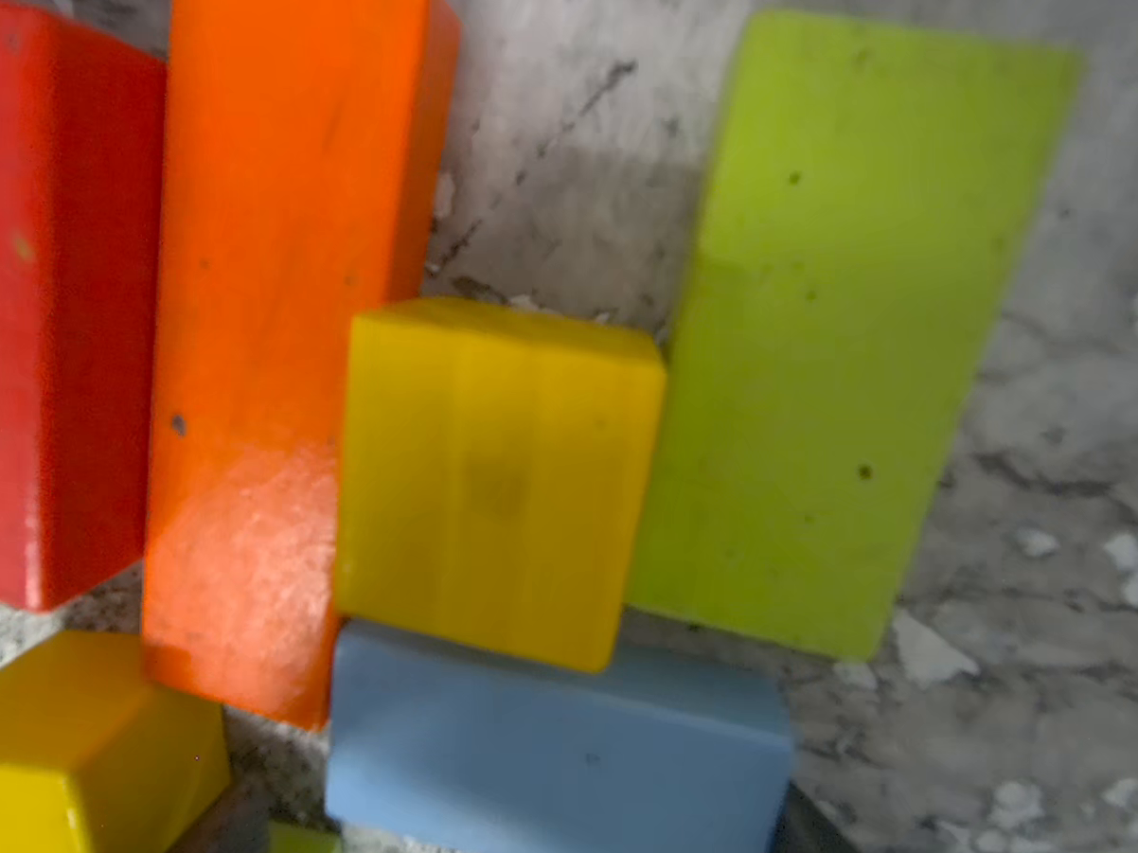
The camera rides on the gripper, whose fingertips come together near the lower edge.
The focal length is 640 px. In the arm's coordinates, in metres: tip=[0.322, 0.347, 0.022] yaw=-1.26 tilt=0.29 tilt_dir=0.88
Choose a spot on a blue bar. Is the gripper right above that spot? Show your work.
Blue bar: pixel (557, 773)
Spot straight below the gripper: (514, 819)
Error right in the picture ≈ 0.007 m
Error up in the picture ≈ 0.013 m
Picture right, in the arm's axes = (cos(yaw), sin(yaw)) = (cos(-1.26), sin(-1.26)) = (0.306, -0.952)
Picture up, in the arm's axes = (-sin(yaw), cos(yaw)) = (0.952, 0.306)
Move = error right × picture right + error up × picture up = 0.007 × (0.306, -0.952) + 0.013 × (0.952, 0.306) = (0.015, -0.003) m
Goal = tip + move = (0.322, 0.347) + (0.015, -0.003) = (0.337, 0.344) m
Distance to move = √(0.015² + (-0.003)²) = 0.015 m
Lined up (within 0.02 m)? 0.015 < 0.02, so yes
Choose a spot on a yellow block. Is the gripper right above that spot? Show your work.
Yellow block: pixel (498, 475)
Spot straight below the gripper: (514, 819)
Error right in the picture ≈ 0.002 m
Error up in the picture ≈ 0.056 m
Picture right, in the arm's axes = (cos(yaw), sin(yaw)) = (cos(-1.26), sin(-1.26)) = (0.306, -0.952)
Picture up, in the arm's axes = (-sin(yaw), cos(yaw)) = (0.952, 0.306)
Move = error right × picture right + error up × picture up = 0.002 × (0.306, -0.952) + 0.056 × (0.952, 0.306) = (0.054, 0.015) m
Goal = tip + move = (0.322, 0.347) + (0.054, 0.015) = (0.376, 0.362) m
Distance to move = √(0.054² + 0.015²) = 0.056 m
Lined up (within 0.02 m)? 0.056 ≥ 0.02, so no
